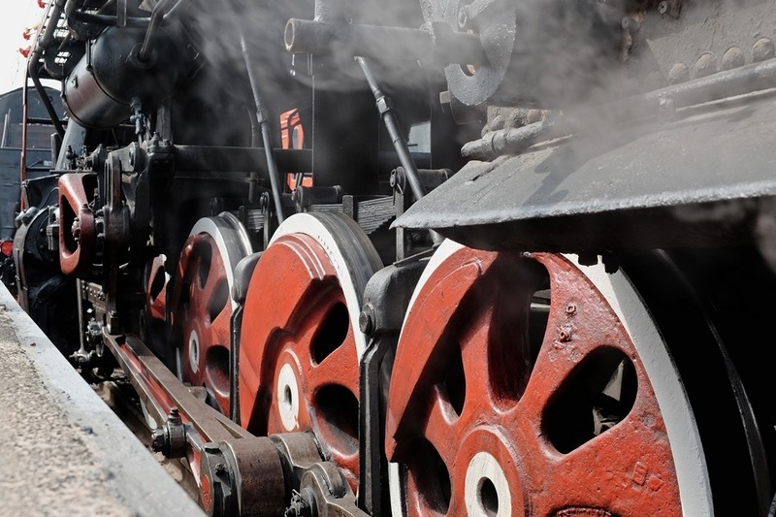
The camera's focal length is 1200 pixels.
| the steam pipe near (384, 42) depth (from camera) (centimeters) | 456.9 |
